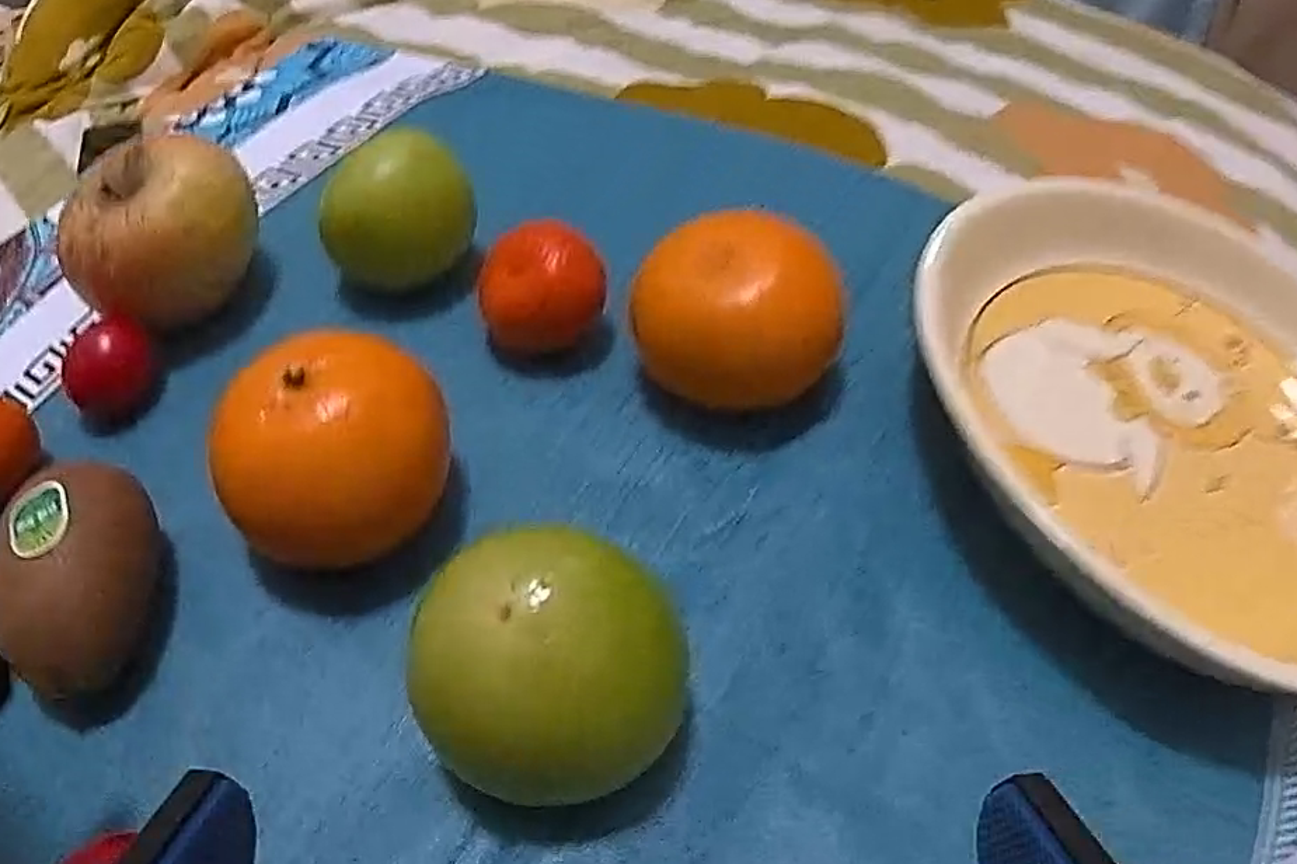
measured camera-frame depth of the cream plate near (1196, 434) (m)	0.22
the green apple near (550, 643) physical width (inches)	2
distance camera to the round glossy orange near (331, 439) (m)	0.18
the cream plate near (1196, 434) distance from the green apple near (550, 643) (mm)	215
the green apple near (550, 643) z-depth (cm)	14
